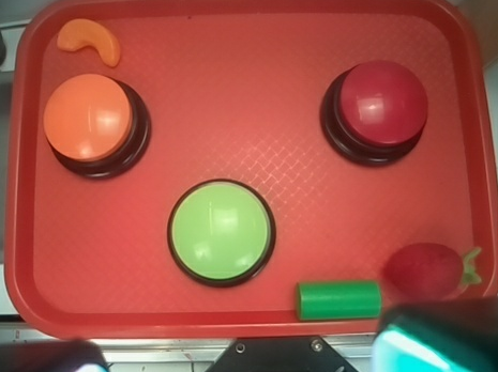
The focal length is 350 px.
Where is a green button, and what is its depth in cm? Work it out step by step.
Position in the image: (221, 233)
Endpoints: (168, 233), (273, 233)
Size in the image = 273 - 168 = 105 px
Real size ~ 7.8 cm
Depth = focal length * real size / size in the image = 350 * 7.8 / 105 = 26.0 cm
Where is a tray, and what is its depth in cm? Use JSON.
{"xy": [137, 310], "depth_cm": 29.0}
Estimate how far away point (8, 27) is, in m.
0.31
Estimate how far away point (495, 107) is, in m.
0.31
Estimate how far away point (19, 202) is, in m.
0.28
